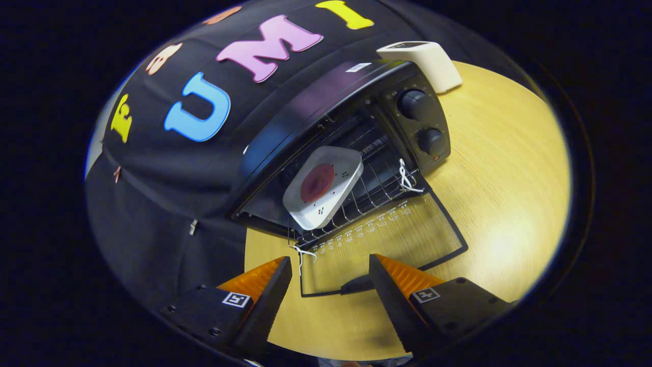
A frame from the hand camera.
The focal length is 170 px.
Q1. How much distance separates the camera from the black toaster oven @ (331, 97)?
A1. It's roughly 15.2cm from the lens.

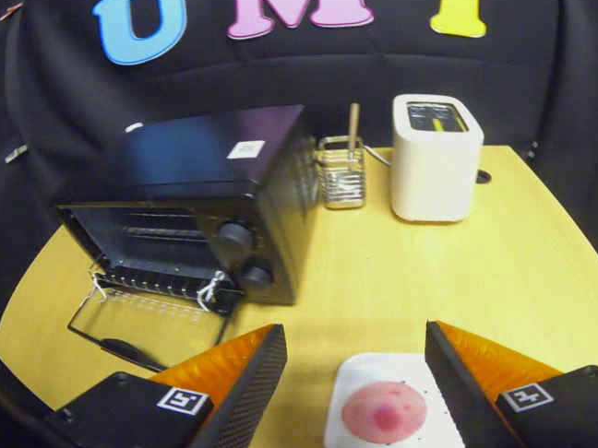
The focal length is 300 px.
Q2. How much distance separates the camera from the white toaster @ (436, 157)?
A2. It's roughly 36.0cm from the lens.

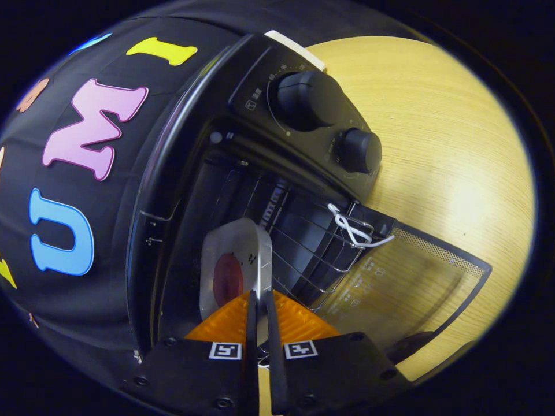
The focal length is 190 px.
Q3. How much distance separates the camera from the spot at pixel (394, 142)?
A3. It's roughly 19.2cm from the lens.

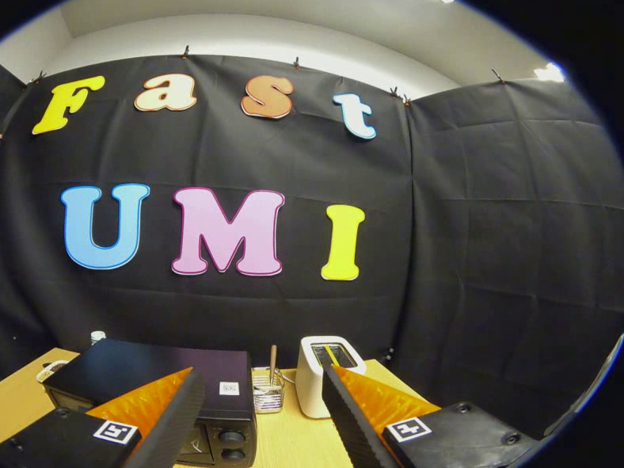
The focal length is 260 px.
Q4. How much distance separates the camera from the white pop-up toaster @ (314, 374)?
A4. It's roughly 44.2cm from the lens.

